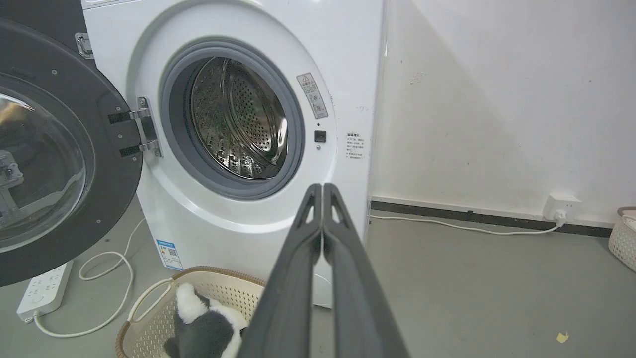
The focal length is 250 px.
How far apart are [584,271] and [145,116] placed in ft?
4.326

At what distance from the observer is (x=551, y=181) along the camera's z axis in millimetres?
842

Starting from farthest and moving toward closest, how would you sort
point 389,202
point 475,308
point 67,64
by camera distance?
point 389,202 > point 475,308 > point 67,64

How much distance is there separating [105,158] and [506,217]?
4.146 feet

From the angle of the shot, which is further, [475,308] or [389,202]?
[389,202]

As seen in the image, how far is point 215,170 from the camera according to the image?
0.627 meters

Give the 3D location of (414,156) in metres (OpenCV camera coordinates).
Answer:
(0.371, -0.075, 0.937)

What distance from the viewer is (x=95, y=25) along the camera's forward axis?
0.472 m

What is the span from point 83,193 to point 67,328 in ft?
1.397

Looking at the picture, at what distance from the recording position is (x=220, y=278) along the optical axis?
588mm

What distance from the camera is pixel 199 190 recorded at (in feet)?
1.959

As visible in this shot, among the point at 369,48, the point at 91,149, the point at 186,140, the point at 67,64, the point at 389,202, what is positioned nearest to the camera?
the point at 369,48

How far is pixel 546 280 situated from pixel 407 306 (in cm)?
45.6

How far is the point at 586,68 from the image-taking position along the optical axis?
0.686 meters

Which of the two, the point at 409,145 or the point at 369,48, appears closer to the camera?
the point at 369,48

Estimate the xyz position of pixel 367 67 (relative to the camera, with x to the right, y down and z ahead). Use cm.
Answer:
(7.5, -16.3, 36.8)

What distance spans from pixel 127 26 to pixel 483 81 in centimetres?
96.1

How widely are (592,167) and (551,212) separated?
0.194m

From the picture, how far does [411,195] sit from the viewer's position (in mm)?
1005

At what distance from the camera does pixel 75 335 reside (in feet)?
1.888

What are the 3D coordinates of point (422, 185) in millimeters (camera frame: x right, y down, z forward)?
(417, 39, 976)

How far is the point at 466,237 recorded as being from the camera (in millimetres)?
906
